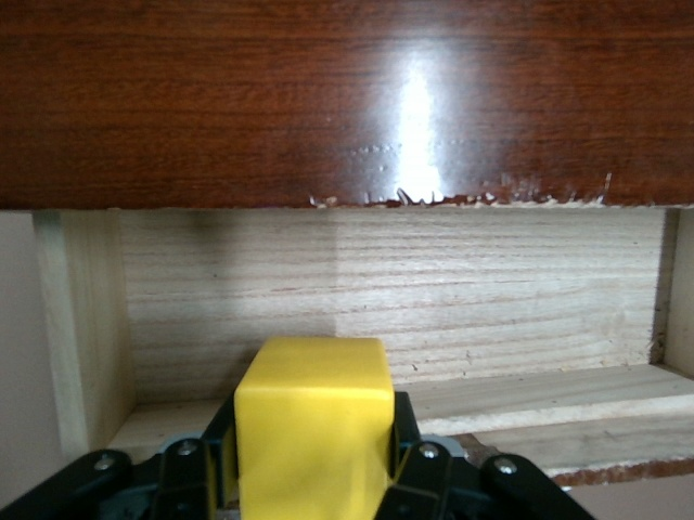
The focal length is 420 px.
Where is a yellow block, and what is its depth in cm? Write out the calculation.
Location: (315, 398)
Edge pixels: (236, 428), (390, 428)
Size in pixels = 390 - 236 = 154 px
Real size: about 4.9 cm
Distance from the camera = focal length * real size / size in pixels = 420 * 4.9 / 154 = 13.4 cm
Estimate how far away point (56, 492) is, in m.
0.098
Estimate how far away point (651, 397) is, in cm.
21.5
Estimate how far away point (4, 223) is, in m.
0.213
